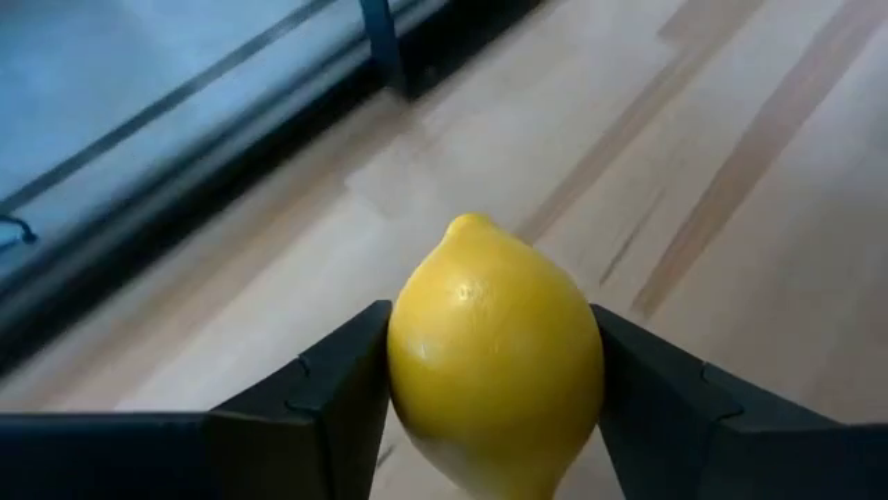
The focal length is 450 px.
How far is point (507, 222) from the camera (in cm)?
16.2
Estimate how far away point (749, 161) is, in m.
0.16
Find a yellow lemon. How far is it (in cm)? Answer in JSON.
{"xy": [497, 359], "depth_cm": 7.8}
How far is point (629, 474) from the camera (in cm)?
8.3
